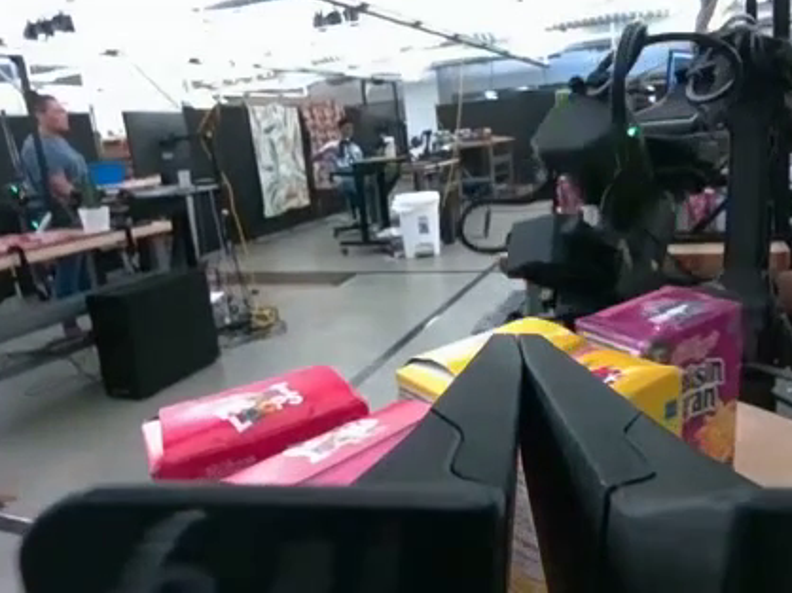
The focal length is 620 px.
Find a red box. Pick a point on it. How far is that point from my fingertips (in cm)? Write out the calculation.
Where the fingertips would meet: at (523, 364), depth ~ 11.0 cm
Red box: at (216, 432), depth ~ 20.4 cm
Ahead = object depth - fingertip depth = 20.4 - 11.0 = 9.4 cm
Right of the fingertips ~ -9.3 cm
Down from the fingertips ~ 4.0 cm
Distance = sqrt(ahead**2 + right**2 + down**2) = sqrt(9.4**2 + (-9.3)**2 + 4.0**2) = 13.8 cm
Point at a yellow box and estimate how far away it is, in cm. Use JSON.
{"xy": [444, 355], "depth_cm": 23.1}
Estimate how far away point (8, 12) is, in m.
4.416
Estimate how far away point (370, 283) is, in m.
5.037
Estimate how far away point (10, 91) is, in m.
4.129
